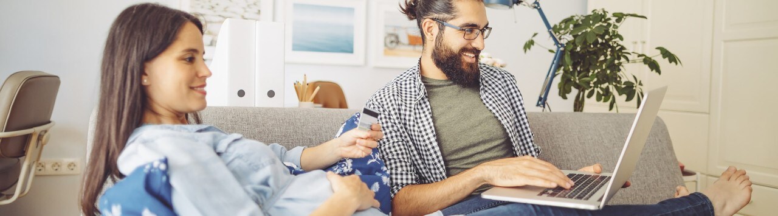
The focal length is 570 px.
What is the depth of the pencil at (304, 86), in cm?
251.6
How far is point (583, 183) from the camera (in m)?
1.22
